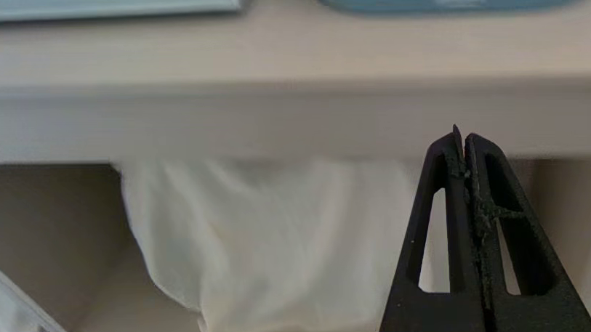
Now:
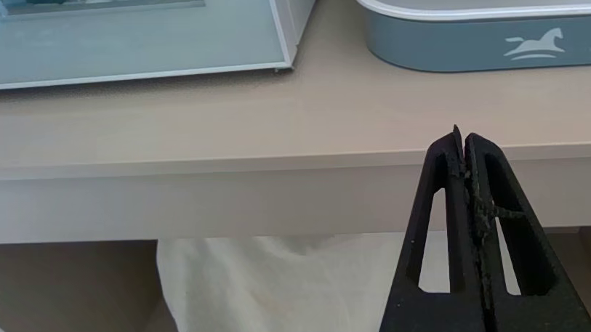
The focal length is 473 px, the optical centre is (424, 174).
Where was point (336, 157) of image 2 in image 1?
[269, 81]
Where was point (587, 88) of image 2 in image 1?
[502, 30]
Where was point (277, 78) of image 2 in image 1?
[230, 19]
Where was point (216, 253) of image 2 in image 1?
[179, 187]
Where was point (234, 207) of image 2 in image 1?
[182, 128]
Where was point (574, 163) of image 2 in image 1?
[479, 92]
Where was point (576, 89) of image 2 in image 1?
[492, 31]
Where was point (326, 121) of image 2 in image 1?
[265, 53]
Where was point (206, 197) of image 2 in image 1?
[155, 118]
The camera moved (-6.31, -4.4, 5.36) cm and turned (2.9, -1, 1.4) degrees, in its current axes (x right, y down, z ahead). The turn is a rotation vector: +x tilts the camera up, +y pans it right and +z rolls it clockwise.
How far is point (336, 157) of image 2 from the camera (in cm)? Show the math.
Same point in image 1: (269, 81)
Lens distortion: small
Without the rotation = (269, 81) rotated by (-2.9, 1, -1.4) degrees = (277, 110)
Parallax in x = 277 - 336 = -59 px
Pixels from centre = 277 - 424 = -147 px
Depth = (focal length × move right - pixels from centre × move ahead) / parallax = (473 × (-6.31) - (-147) × 5.36) / (-59) = (-2984.63 - (-787.92)) / (-59) = -2196.71 / (-59) = 37.2 cm
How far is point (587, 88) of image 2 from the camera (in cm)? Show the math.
Same point in image 1: (502, 30)
Lens distortion: small
Without the rotation = (502, 30) rotated by (-2.9, 1, -1.4) degrees = (506, 53)
Parallax in x = 506 - 587 = -81 px
Pixels from centre = 506 - 424 = 82 px
Depth = (focal length × move right - pixels from centre × move ahead) / parallax = (473 × (-6.31) - 82 × 5.36) / (-81) = (-2984.63 - 439.52) / (-81) = -3424.15 / (-81) = 42.3 cm
